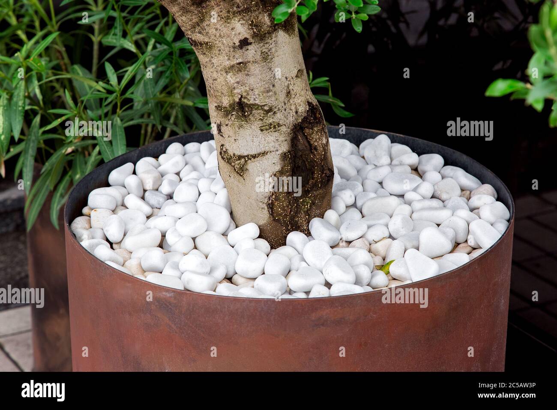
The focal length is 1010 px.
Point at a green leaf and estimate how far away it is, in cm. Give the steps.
Pixel: (31, 153)
Edges: (25, 191), (37, 115)
Span in pixels = sqrt((37 - 25)^2 + (191 - 115)^2) = 77 px
Actual span ≈ 13.3 cm
Depth = focal length * actual span / span in pixels = 1010 * 13.3 / 77 = 174.5 cm
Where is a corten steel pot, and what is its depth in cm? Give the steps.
Pixel: (288, 321)
Edges: (70, 311), (505, 308)
Span in pixels = sqrt((505 - 70)^2 + (311 - 308)^2) = 435 px
Actual span ≈ 51.9 cm
Depth = focal length * actual span / span in pixels = 1010 * 51.9 / 435 = 120.5 cm
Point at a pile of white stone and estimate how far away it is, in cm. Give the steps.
Pixel: (324, 261)
Edges: (74, 231), (508, 218)
Span in pixels = sqrt((508 - 74)^2 + (231 - 218)^2) = 434 px
Actual span ≈ 60.4 cm
Depth = focal length * actual span / span in pixels = 1010 * 60.4 / 434 = 140.6 cm
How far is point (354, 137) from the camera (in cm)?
163.5
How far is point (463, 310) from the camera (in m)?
1.22
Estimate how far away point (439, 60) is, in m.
1.91
